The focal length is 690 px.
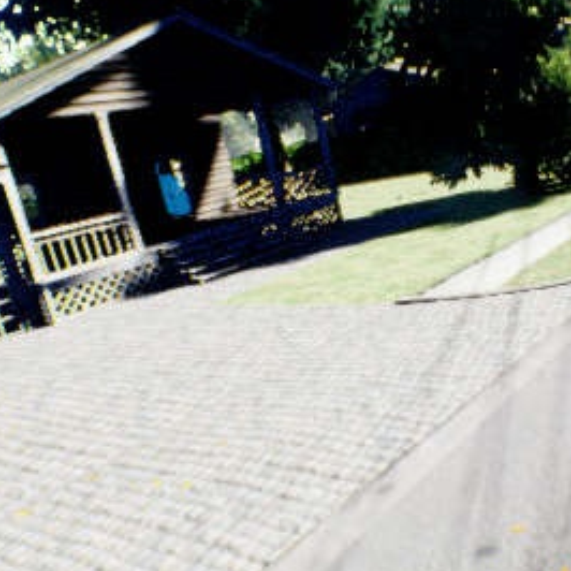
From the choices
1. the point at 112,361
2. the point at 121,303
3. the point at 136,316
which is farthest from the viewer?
the point at 121,303

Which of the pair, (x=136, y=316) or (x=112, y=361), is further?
(x=136, y=316)

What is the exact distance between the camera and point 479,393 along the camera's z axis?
264 inches

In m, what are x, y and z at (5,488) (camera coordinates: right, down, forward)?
(-2.73, 2.07, 7.84)

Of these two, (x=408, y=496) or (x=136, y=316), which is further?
(x=136, y=316)

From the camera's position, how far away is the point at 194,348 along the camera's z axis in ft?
38.0

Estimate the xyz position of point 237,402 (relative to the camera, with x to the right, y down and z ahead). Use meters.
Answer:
(-0.48, 1.39, 8.47)

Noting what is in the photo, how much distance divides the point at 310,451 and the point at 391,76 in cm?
3962

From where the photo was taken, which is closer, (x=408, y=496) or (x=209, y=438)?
(x=408, y=496)

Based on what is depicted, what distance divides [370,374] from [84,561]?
11.7 ft

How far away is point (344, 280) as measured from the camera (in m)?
14.1

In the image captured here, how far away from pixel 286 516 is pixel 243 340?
236 inches

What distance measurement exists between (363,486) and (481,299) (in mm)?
5137

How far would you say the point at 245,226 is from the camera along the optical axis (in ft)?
66.4

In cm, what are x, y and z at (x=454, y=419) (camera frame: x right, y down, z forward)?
(161, 127, 631)

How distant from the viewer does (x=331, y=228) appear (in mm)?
22974

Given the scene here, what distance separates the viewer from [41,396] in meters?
11.1

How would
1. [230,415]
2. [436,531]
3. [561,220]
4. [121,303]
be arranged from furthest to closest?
[121,303] → [561,220] → [230,415] → [436,531]

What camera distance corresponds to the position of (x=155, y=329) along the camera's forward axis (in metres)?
13.8

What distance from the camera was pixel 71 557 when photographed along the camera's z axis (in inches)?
229

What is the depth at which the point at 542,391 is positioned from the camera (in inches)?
250

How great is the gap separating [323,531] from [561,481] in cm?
179

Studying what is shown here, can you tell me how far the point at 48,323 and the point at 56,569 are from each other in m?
11.7
